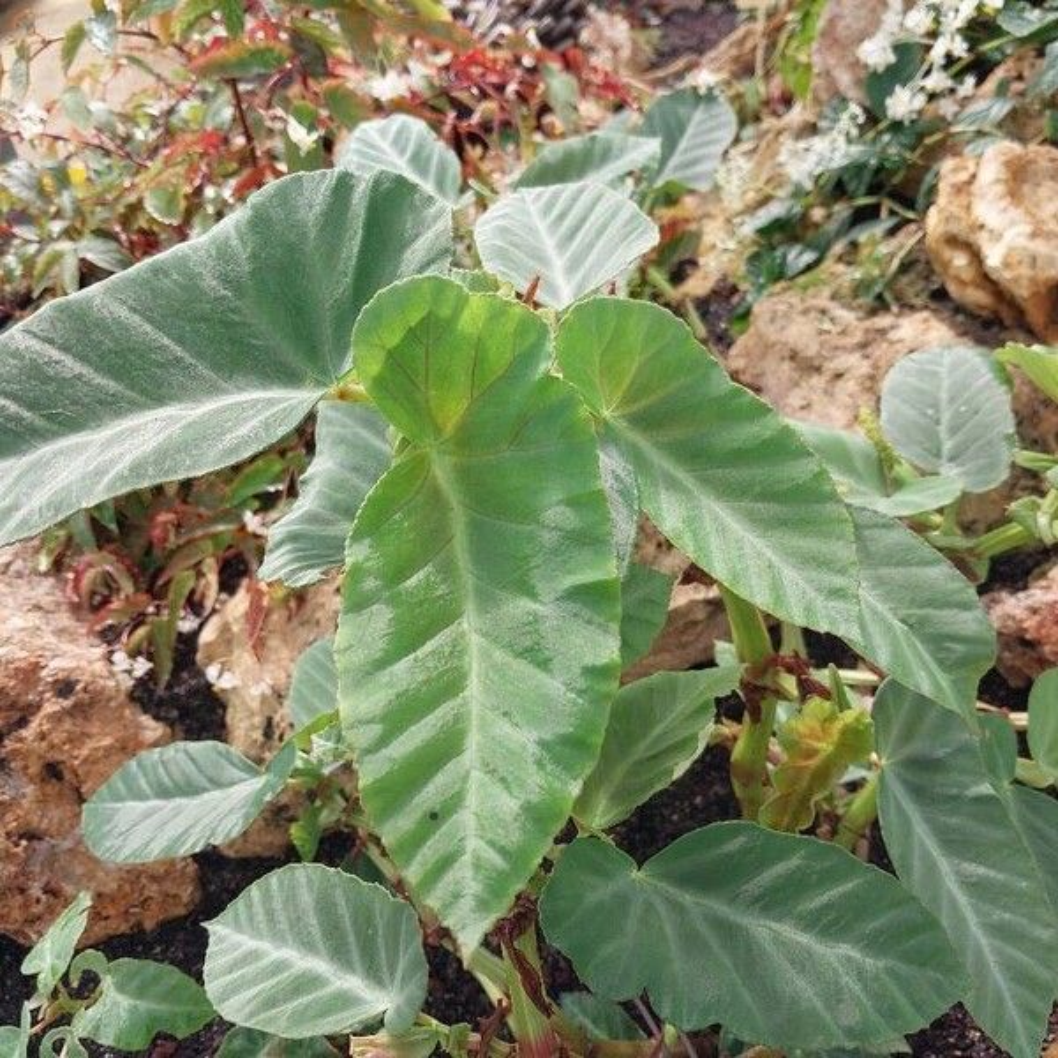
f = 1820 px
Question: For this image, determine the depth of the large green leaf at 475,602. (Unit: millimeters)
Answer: 553

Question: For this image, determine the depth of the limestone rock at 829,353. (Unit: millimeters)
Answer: 931

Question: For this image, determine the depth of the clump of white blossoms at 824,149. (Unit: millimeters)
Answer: 1019

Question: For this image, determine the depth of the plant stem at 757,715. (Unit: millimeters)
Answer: 716

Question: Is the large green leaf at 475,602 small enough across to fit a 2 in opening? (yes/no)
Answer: no

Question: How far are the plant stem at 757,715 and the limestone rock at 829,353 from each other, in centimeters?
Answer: 27.8

